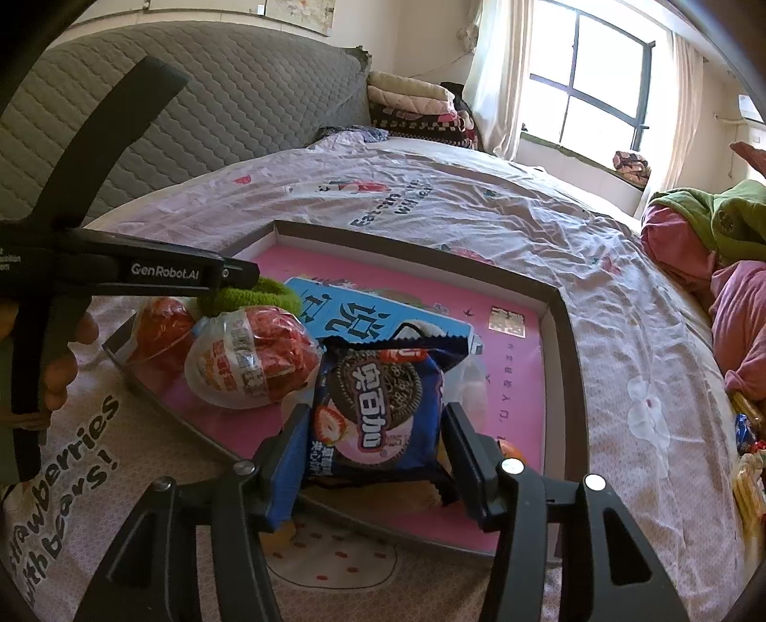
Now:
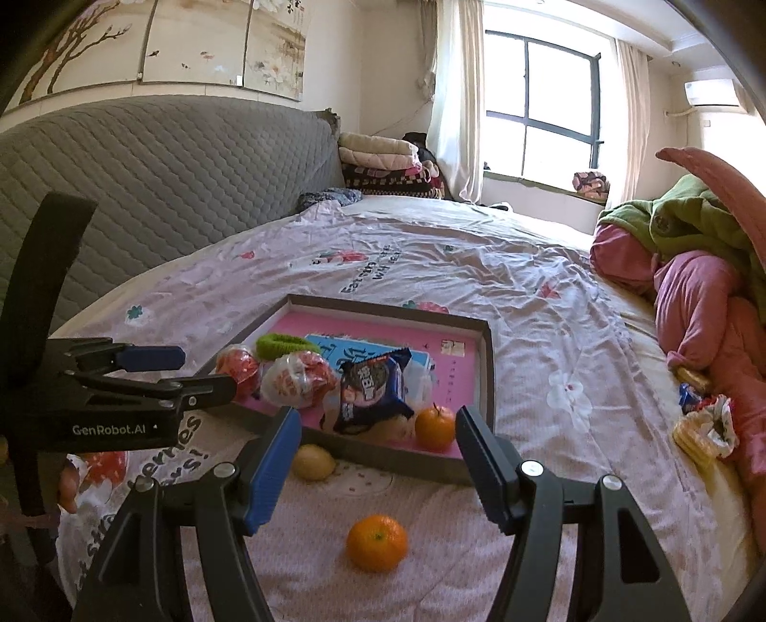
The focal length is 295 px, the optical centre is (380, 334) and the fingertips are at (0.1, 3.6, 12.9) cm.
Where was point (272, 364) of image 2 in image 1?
[206, 328]
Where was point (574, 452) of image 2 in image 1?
[657, 513]
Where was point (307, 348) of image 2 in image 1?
[274, 298]
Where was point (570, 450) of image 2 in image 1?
[654, 511]
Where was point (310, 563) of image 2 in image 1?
out of view
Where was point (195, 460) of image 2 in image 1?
[101, 469]
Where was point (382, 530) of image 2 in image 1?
out of view
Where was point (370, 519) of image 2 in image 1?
out of view
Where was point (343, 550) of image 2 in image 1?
out of view
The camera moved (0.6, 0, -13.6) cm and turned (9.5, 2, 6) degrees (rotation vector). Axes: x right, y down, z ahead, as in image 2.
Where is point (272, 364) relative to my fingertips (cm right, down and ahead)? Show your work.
In image 1: (206, 328)
Lens distortion: too large to triangulate
Estimated depth: about 26.6 cm
Right of the camera: about -10.3 cm
Down from the camera: about 2.9 cm
Offset = (right, down, depth) - fingertips = (-10.3, 2.9, 26.6) - (0.1, 3.6, 12.9) = (-10.4, -0.7, 13.7) cm
Between the fingers? no
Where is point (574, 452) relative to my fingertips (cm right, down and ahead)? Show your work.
In image 1: (657, 513)
Lens distortion: too large to triangulate
Estimated depth: about 22.2 cm
Right of the camera: about 18.7 cm
Down from the camera: about 11.4 cm
Offset = (right, down, depth) - fingertips = (18.7, 11.4, 22.2) - (0.1, 3.6, 12.9) = (18.6, 7.8, 9.3) cm
Between the fingers? no
